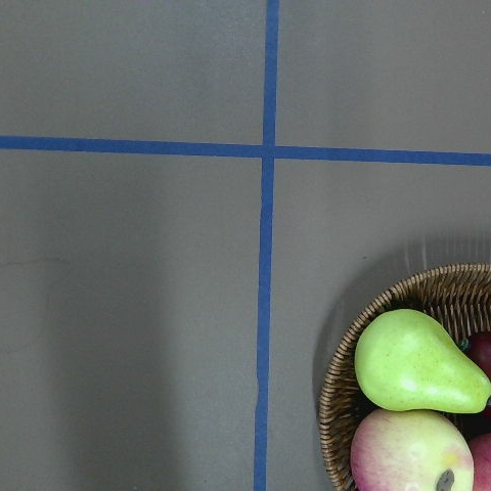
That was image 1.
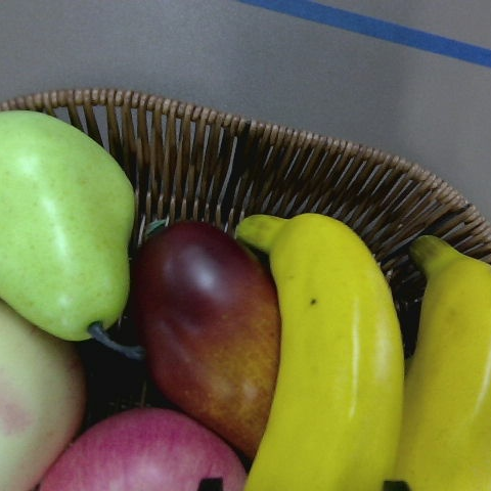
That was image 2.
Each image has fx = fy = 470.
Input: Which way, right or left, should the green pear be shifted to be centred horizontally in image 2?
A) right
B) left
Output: A
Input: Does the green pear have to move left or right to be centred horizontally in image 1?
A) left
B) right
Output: A
